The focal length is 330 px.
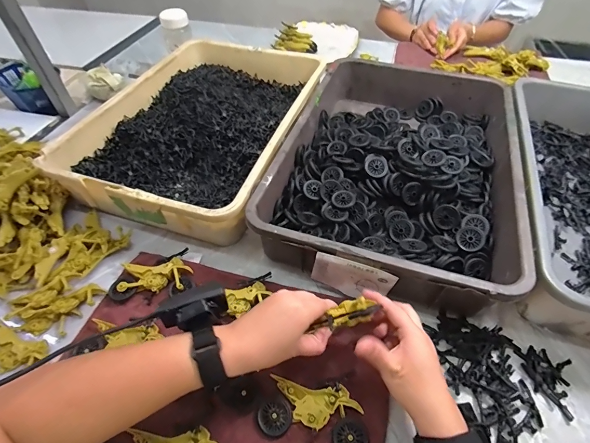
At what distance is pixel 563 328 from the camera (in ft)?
1.38

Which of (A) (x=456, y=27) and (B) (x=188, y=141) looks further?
(A) (x=456, y=27)

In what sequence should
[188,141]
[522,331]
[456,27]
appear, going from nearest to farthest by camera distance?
[522,331] → [188,141] → [456,27]

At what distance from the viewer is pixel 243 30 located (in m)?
1.11

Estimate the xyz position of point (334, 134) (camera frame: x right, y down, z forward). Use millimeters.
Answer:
(76, -165, 624)

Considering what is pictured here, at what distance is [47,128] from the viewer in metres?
0.74

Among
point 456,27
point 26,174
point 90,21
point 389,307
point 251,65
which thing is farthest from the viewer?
point 90,21

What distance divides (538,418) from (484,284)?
0.16 m

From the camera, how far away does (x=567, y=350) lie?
0.42 metres

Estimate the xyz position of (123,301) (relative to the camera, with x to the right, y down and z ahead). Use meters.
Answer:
(-0.243, 0.113, 0.465)

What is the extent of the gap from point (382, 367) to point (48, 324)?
442 millimetres

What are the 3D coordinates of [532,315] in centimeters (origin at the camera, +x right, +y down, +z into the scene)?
(31.3, 12.3, 43.2)

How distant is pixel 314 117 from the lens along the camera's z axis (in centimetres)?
63.6

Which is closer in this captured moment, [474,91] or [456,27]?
[474,91]

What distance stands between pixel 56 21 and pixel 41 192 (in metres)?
1.05

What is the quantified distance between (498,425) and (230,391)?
30.1 cm

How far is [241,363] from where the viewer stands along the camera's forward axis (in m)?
0.32

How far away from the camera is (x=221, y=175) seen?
0.62 m

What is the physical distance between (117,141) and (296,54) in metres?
0.44

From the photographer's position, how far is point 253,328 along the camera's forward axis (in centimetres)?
32.7

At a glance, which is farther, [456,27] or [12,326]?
[456,27]

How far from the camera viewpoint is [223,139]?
2.069 feet

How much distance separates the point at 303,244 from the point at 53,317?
1.177 ft
